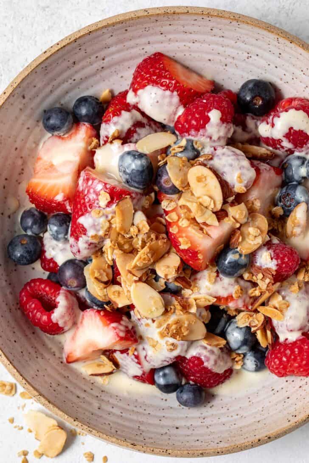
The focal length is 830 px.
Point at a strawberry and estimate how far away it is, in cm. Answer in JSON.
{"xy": [91, 201], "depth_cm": 31.5}
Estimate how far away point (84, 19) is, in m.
0.36
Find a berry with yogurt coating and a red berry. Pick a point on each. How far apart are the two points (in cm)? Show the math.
Berry with yogurt coating: pixel (165, 88), depth: about 31.9 cm
Red berry: pixel (49, 305), depth: about 34.0 cm
Offset in the image plane: about 9.7 cm
Depth offset = 34.0 - 31.9 = 2.1 cm
Straight-line distance = sqrt(offset in the image plane^2 + depth offset^2) = sqrt(9.7^2 + 2.1^2) = 9.9 cm
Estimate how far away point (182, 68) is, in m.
0.33
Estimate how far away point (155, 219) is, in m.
0.33
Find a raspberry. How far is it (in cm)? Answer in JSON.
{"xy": [201, 372], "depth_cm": 32.7}
